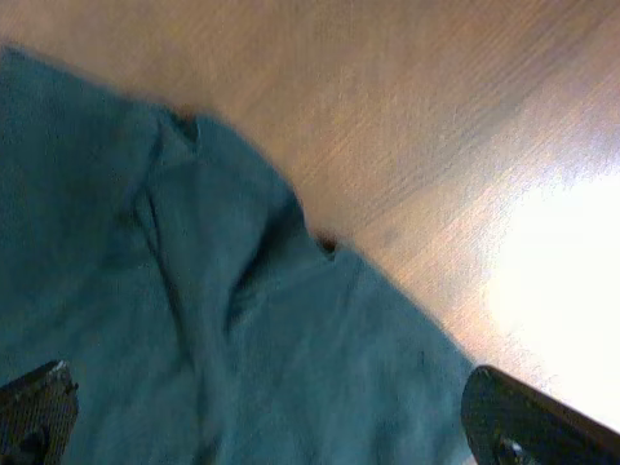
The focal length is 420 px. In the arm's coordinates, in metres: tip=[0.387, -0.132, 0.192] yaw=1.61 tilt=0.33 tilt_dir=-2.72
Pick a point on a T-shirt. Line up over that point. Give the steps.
T-shirt: at (131, 264)
Where the gripper would land: (307, 247)
Gap right in the picture ≈ -0.131 m
Gap up in the picture ≈ -0.017 m
Picture right, in the arm's axes = (cos(yaw), sin(yaw)) = (cos(1.61), sin(1.61)) = (-0.039, 0.999)
Picture up, in the arm's axes = (-sin(yaw), cos(yaw)) = (-0.999, -0.039)
Move = gap right × picture right + gap up × picture up = -0.131 × (-0.039, 0.999) + (-0.017) × (-0.999, -0.039) = (0.022, -0.130) m
New position = tip + move = (0.387, -0.132) + (0.022, -0.130) = (0.409, -0.262) m
Length of the move = √(0.022² + (-0.130)²) = 0.132 m
Already lined up (within 0.02 m)? 0.132 ≥ 0.02, so no
